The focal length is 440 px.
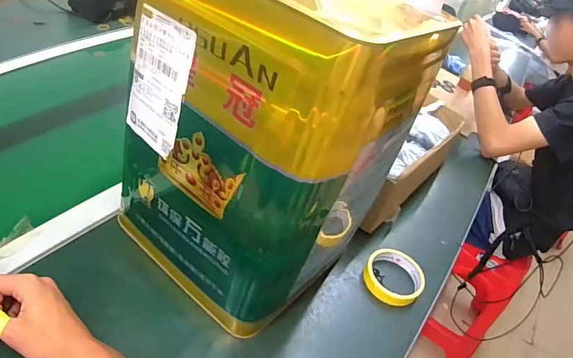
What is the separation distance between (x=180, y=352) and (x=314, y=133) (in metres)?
0.293

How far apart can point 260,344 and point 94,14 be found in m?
0.925

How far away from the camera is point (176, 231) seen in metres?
0.433

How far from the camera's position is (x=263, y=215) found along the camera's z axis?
13.91 inches

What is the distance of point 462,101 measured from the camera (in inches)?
48.79

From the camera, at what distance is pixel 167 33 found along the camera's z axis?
1.119ft

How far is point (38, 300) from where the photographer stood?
1.138ft

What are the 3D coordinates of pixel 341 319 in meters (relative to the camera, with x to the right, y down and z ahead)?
(0.068, 0.174, 0.521)

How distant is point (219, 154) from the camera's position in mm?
352

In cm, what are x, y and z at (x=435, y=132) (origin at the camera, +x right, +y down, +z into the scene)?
(27.9, -8.7, 78.2)

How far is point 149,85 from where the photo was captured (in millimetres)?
378

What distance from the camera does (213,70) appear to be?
12.76 inches

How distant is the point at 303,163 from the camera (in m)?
0.319

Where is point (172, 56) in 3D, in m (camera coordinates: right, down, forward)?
(-0.095, -0.102, 0.347)

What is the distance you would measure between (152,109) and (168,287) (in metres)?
0.218

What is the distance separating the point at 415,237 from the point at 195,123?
451 mm
